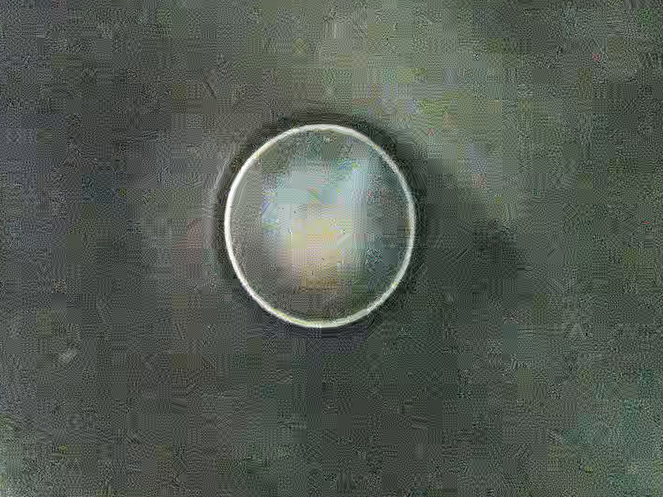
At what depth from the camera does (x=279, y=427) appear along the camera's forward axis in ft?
0.295

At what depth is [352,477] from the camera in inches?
2.69

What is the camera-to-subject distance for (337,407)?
10.0 centimetres

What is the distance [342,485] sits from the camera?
0.066 metres
